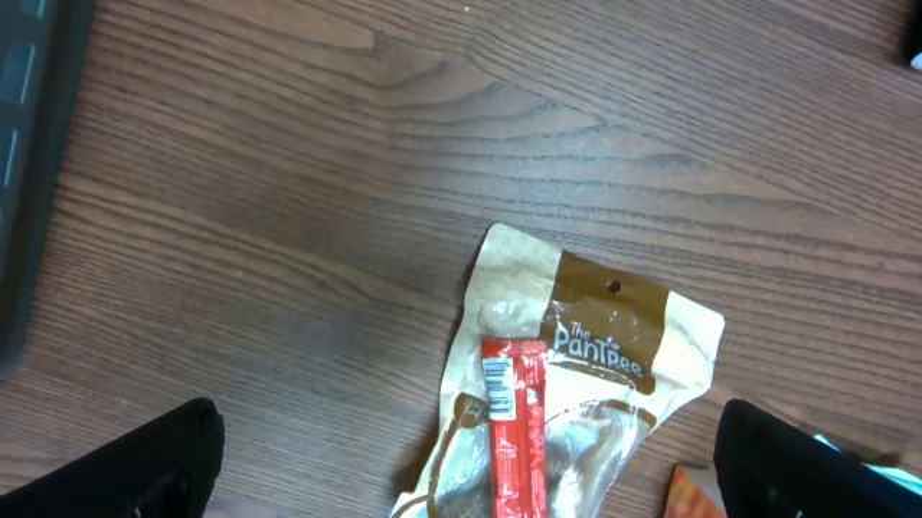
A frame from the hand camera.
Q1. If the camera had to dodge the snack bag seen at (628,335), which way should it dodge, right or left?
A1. Left.

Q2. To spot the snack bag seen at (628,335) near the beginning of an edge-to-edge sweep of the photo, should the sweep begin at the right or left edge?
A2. Right.

